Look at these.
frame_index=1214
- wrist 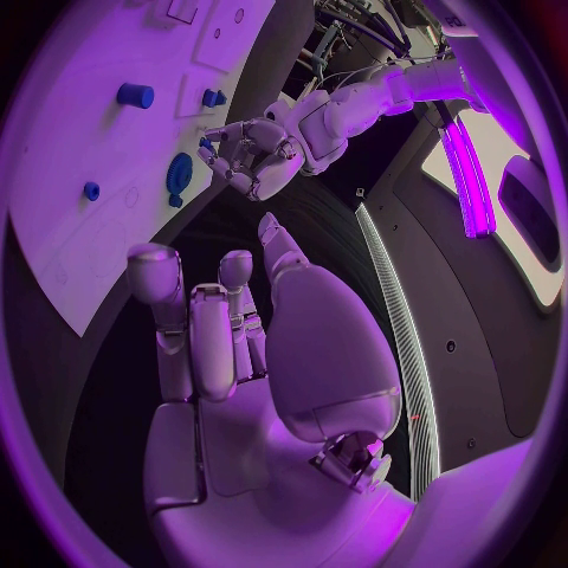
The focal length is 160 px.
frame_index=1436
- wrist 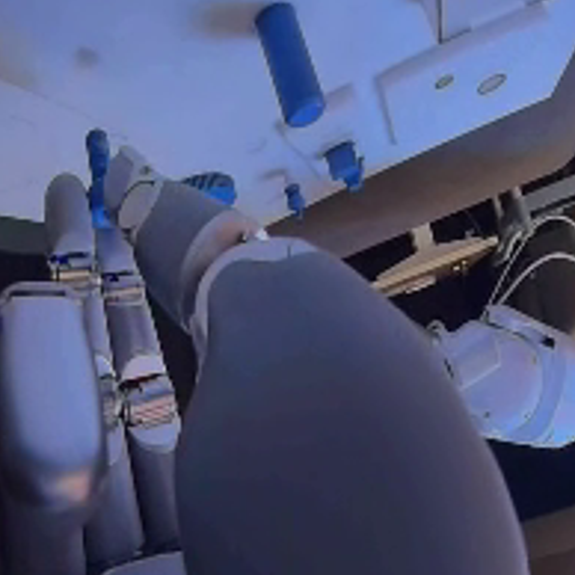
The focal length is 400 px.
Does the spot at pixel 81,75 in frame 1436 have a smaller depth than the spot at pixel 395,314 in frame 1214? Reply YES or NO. YES
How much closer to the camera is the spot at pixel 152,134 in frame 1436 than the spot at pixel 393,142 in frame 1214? 2.07 metres
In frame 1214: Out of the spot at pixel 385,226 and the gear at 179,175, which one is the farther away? The spot at pixel 385,226
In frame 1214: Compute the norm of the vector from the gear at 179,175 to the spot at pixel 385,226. 2.88 metres
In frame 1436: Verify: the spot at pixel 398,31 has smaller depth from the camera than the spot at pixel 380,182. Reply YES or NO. YES
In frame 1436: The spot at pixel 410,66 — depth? 0.23 metres
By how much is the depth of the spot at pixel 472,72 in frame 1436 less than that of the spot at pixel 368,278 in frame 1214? 1.57 metres
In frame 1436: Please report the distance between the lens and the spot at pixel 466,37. 0.21 metres
